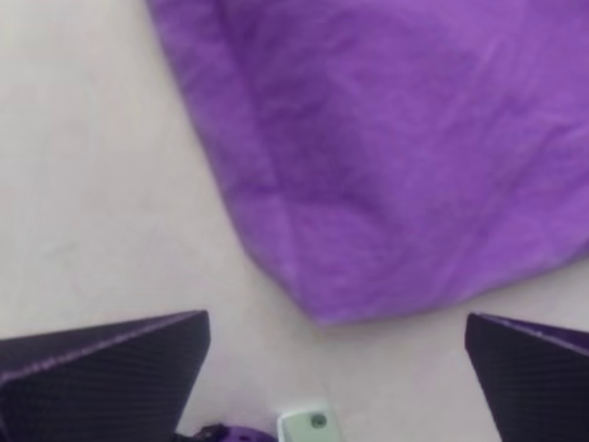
Query: Is it the spot at pixel 442,315 or the spot at pixel 477,221 that's farther from the camera?
Result: the spot at pixel 442,315
Query: Tell me the distance from the viewpoint to the spot at pixel 557,37. Roughly is fine.
Result: 14 centimetres
Query: Estimate depth: the spot at pixel 164,406. Roughly is fine.
Result: 9 centimetres
